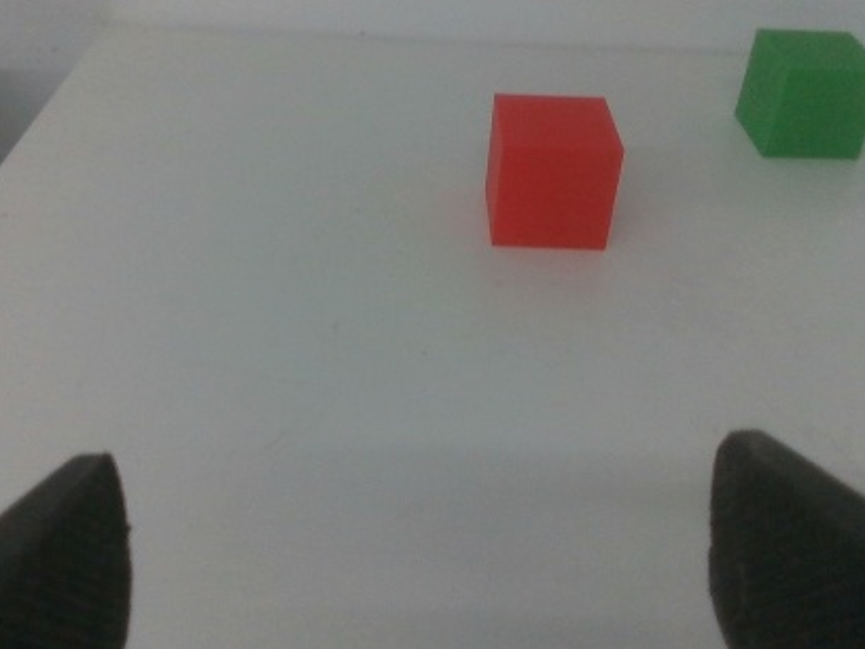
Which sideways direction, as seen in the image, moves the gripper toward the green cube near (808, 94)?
right

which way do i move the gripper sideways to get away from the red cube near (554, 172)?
left

